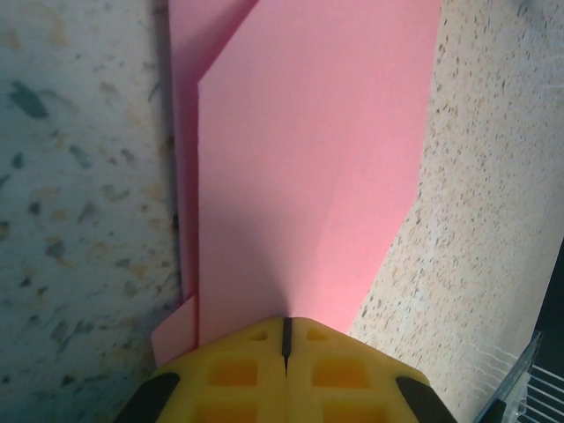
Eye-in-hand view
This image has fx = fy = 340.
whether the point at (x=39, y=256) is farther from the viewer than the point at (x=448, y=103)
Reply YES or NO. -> NO.
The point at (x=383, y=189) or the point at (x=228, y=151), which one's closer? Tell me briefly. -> The point at (x=228, y=151) is closer to the camera.
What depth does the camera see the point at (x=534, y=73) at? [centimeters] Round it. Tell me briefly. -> Close to 19 cm.
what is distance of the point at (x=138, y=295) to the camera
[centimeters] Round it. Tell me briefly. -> 6 cm.
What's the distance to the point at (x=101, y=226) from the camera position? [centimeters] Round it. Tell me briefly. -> Maybe 6 cm.
